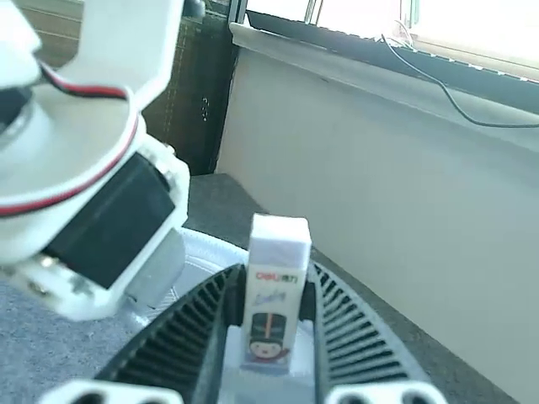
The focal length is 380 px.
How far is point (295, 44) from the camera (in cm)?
52.2
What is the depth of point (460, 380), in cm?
39.2
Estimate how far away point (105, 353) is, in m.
0.32
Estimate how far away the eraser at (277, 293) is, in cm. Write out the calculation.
True size ≈ 1.6 cm
Edges: (246, 291), (300, 296)
Size in the image = √((300 - 246)² + (296 - 291)²) = 54 px
Distance from the camera = focal length · true size / size in the image = 380 · 1.6 / 54 = 11.3 cm
